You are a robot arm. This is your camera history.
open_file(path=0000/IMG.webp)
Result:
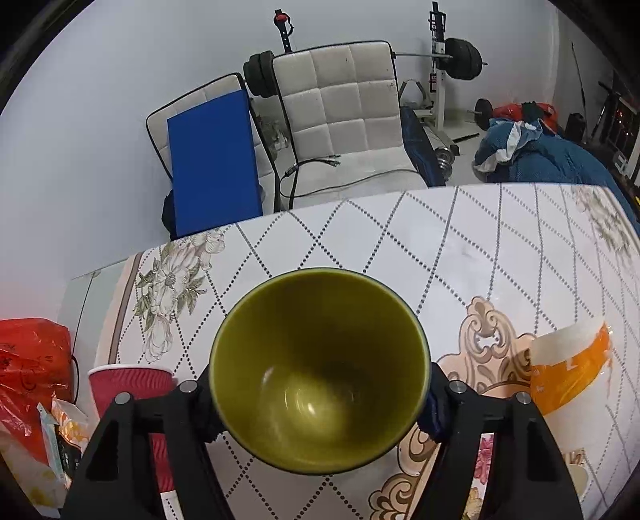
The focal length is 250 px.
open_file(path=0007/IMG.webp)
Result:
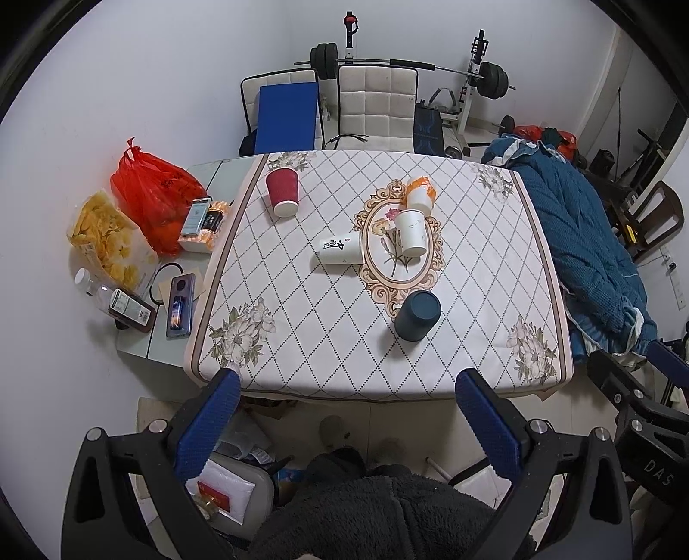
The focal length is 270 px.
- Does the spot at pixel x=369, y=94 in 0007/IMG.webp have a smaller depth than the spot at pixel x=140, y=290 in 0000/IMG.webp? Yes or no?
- No.
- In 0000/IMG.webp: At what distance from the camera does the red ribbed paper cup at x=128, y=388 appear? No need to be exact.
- ~124 mm.
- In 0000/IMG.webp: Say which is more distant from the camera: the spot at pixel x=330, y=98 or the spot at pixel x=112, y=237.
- The spot at pixel x=330, y=98.
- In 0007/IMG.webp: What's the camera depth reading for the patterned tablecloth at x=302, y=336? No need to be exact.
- ~508 mm.
